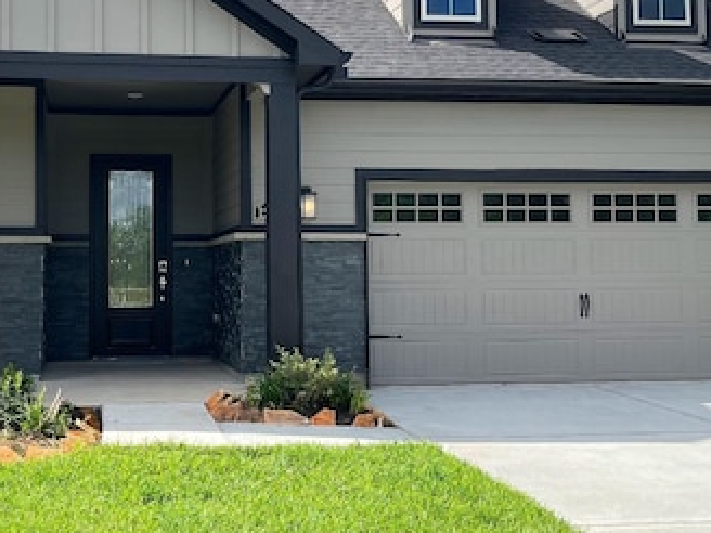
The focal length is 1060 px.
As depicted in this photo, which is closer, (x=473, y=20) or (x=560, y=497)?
(x=560, y=497)

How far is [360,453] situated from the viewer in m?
7.48

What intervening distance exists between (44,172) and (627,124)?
21.1 ft

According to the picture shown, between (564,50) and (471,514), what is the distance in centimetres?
761

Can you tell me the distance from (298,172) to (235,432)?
2.67m

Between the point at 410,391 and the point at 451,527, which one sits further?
the point at 410,391

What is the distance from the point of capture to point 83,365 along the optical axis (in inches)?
492

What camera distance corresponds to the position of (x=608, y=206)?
39.7 ft

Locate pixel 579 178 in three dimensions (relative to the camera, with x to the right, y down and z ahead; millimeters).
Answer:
(2441, -973, 11905)

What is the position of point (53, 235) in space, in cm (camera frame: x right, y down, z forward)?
(-376, -38, 1296)

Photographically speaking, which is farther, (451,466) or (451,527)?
(451,466)

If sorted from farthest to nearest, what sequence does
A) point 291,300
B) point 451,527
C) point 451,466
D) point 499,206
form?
point 499,206 → point 291,300 → point 451,466 → point 451,527

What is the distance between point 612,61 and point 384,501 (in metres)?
7.53

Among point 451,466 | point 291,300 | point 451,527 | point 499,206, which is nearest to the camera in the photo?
point 451,527

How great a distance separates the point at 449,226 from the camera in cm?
1168

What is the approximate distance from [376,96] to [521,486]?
5.50 metres

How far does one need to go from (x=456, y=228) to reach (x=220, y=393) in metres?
3.44

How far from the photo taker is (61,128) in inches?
516

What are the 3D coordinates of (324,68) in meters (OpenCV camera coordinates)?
(-0.29, -1.83, 9.73)

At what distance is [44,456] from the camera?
717 cm

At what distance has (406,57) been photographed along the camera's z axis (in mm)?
11563

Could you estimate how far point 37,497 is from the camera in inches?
235

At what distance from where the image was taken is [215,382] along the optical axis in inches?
433
